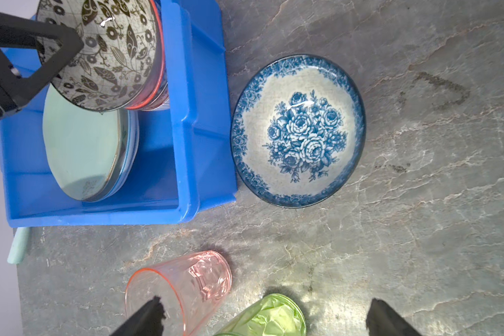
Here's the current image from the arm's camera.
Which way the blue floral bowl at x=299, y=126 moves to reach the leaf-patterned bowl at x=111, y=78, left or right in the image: left.
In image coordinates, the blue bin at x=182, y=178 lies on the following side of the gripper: left.
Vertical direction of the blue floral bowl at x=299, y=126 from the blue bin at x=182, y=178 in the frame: up
